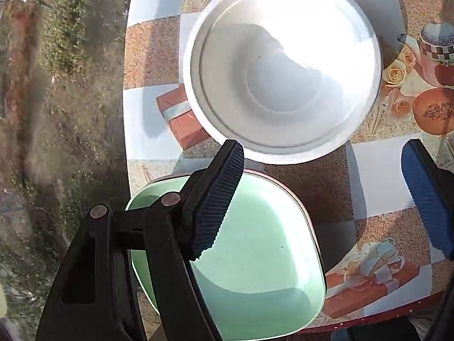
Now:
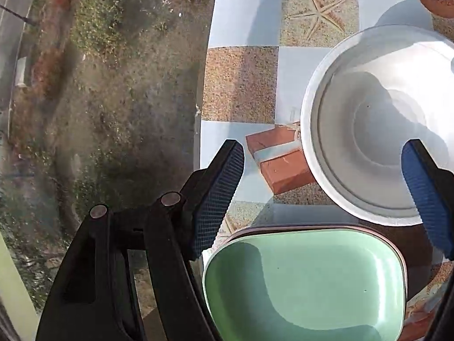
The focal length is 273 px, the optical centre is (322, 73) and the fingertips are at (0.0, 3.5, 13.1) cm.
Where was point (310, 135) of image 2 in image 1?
[190, 84]
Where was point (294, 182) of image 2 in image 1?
[199, 136]
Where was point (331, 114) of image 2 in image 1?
[216, 65]
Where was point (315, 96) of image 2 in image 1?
[194, 48]
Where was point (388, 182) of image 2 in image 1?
[284, 126]
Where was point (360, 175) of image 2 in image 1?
[253, 121]
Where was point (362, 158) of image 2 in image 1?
[256, 106]
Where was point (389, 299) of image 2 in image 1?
[305, 255]
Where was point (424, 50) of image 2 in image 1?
out of view
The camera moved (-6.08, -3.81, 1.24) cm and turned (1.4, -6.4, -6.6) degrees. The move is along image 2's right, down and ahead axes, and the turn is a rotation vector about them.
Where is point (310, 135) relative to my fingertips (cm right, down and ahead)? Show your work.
Same point in image 1: (190, 84)
Lens distortion: too large to triangulate
Depth by eye ≈ 16.0 cm
Right of the camera = (x − centre x) × depth ÷ focal length = (310 − 322) × 16.0 ÷ 273 = -0.7 cm
Down from the camera = (y − centre y) × depth ÷ focal length = (135 − 73) × 16.0 ÷ 273 = 3.6 cm
Offset = (right, down, depth) − fingertips = (-0.7, 3.6, 16.0) − (0.0, 3.5, 13.1) = (-0.7, 0.1, 2.9) cm
Would closing now pinch that exact spot? no
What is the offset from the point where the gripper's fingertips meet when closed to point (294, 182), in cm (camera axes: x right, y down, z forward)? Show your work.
Same point in image 1: (199, 136)
Lens distortion: too large to triangulate
Depth by eye ≈ 19.7 cm
Right of the camera ≈ -2.1 cm
Down from the camera ≈ 8.4 cm
Offset = (right, down, depth) − fingertips = (-2.1, 8.4, 19.7) − (0.0, 3.5, 13.1) = (-2.1, 4.9, 6.6) cm
Would closing now pinch that exact spot? no
